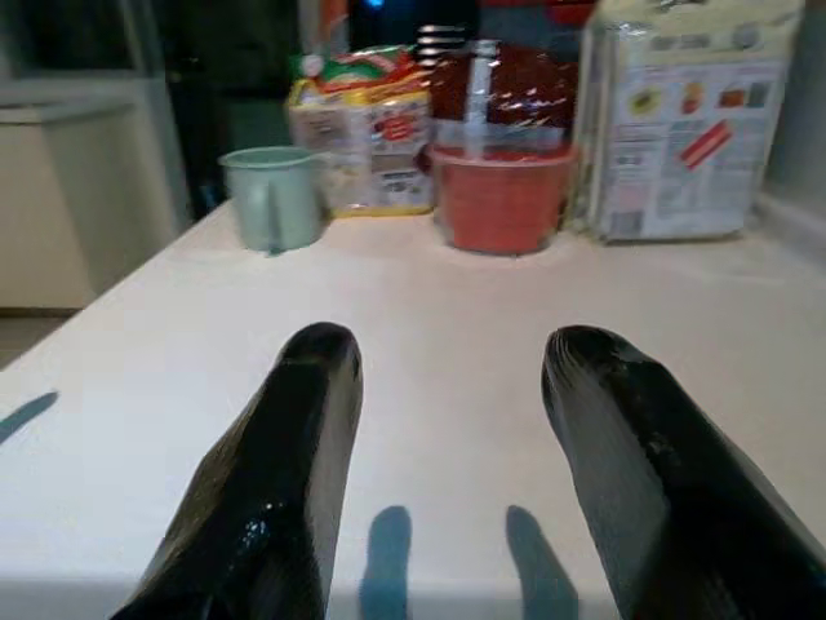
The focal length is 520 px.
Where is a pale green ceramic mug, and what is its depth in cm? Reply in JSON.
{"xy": [274, 180], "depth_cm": 44.2}
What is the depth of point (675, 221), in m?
0.450
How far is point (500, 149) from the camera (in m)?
0.511
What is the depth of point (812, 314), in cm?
34.3
